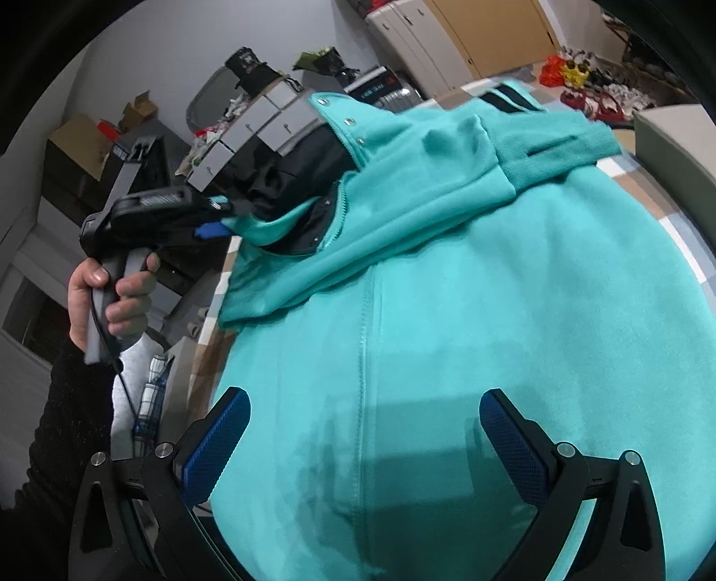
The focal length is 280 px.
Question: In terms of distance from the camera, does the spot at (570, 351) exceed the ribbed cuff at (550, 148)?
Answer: no

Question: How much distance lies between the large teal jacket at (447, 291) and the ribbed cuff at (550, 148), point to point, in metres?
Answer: 0.142m

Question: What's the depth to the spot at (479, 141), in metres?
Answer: 0.180m

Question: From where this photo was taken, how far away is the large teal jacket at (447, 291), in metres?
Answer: 0.184m

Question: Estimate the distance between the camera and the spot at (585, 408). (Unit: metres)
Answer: 0.091m

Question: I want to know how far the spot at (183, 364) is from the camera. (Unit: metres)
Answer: 0.384m

